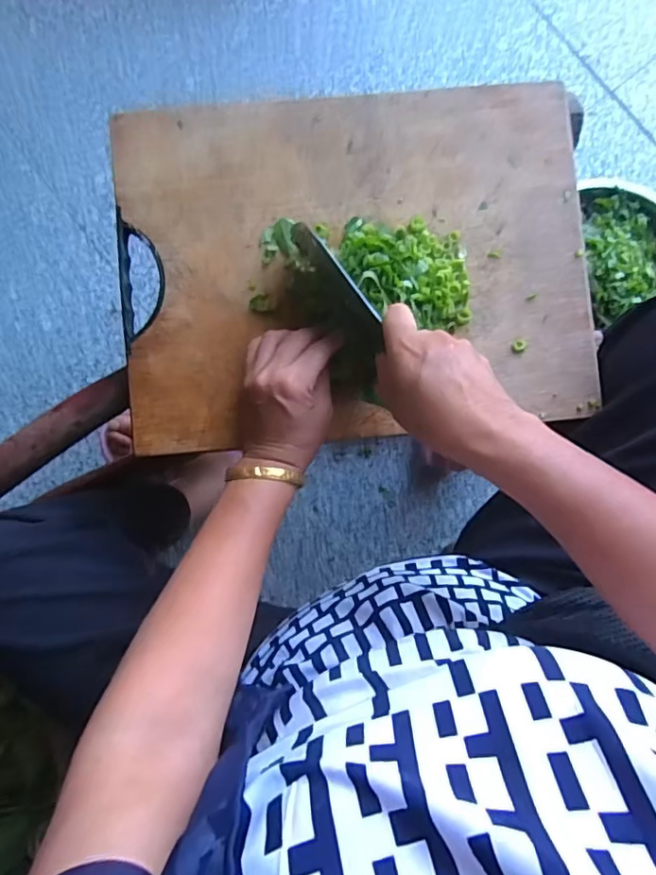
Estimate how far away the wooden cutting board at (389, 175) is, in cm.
47.4
